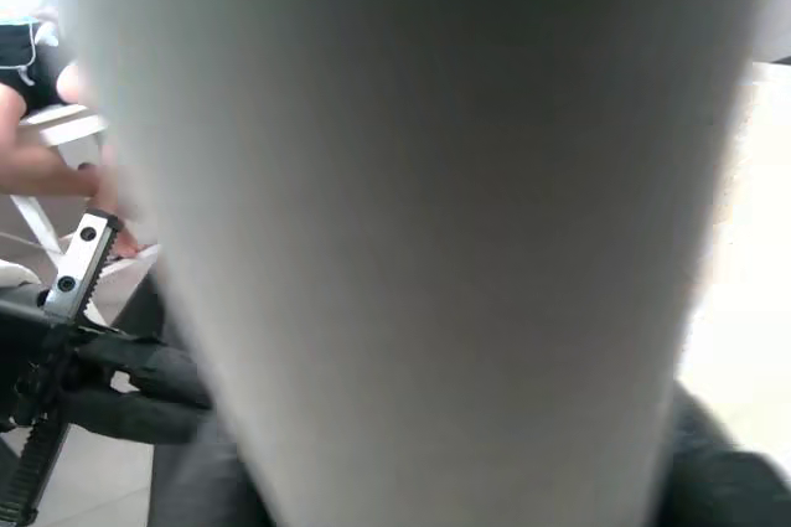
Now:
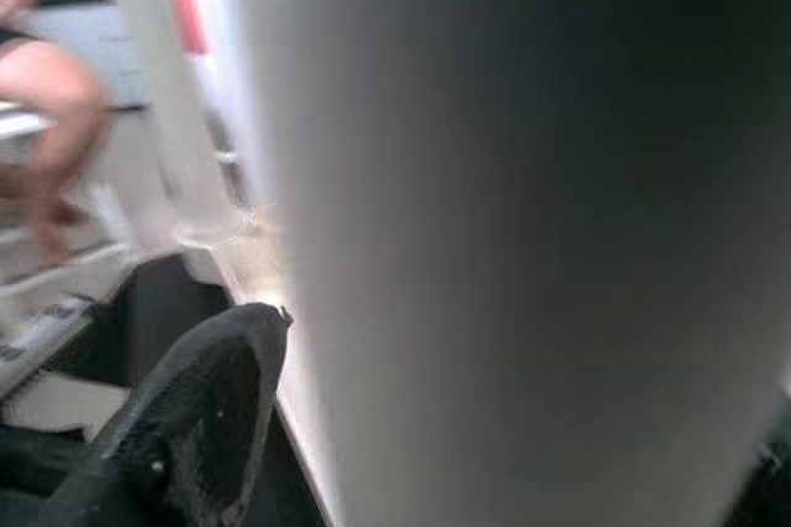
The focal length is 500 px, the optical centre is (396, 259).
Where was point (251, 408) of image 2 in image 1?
on the gripper
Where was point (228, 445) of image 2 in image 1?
on the gripper
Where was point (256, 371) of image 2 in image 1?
on the gripper
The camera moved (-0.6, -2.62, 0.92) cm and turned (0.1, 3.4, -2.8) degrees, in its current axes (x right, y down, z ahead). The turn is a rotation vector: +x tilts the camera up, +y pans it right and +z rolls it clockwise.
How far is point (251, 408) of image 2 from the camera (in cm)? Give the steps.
In image 1: it moves with the camera, so can't triangulate
Depth by eye: about 7.7 cm
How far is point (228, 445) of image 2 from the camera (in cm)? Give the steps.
In image 1: it moves with the camera, so can't triangulate
Depth by eye: about 7.2 cm
